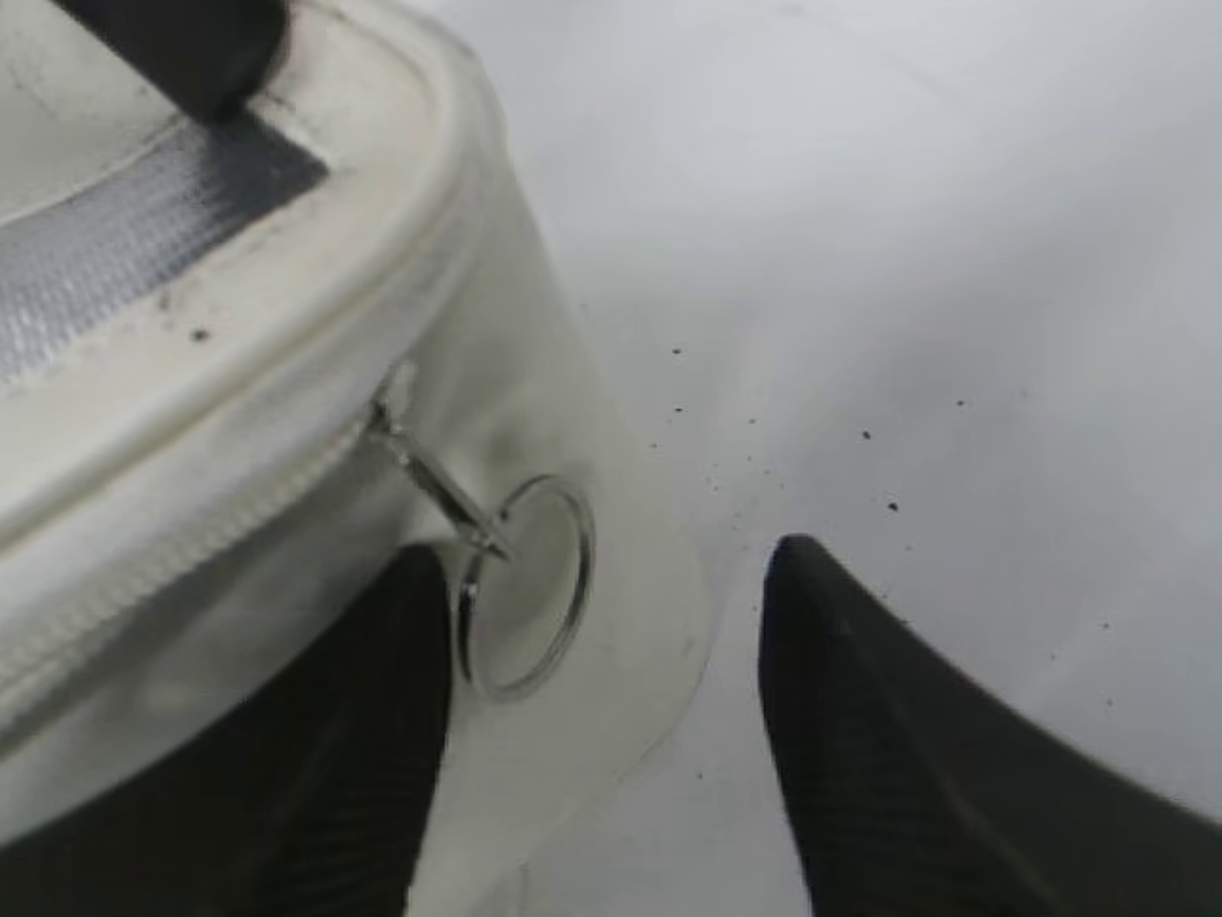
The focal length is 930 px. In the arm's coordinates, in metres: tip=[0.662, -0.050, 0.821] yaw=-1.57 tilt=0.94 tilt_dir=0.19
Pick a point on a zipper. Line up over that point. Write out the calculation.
Zipper: at (172, 554)
Where the gripper would land: (703, 734)
Offset right in the picture ≈ -0.025 m
Offset up in the picture ≈ -0.007 m (as if seen from straight overhead; perspective puts the point's pixel above the landing spot)
Picture right, in the arm's axes = (cos(yaw), sin(yaw)) = (cos(-1.57), sin(-1.57)) = (0.001, -1.000)
Picture up, in the arm's axes = (-sin(yaw), cos(yaw)) = (1.000, 0.001)
Move = offset right × picture right + offset up × picture up = -0.025 × (0.001, -1.000) + (-0.007) × (1.000, 0.001) = (-0.007, 0.025) m
Goal = tip + move = (0.662, -0.050) + (-0.007, 0.025) = (0.655, -0.025) m
Length of the move = √((-0.007)² + 0.025²) = 0.026 m
Lined up before moving (within 0.02 m)? 0.026 ≥ 0.02, so no
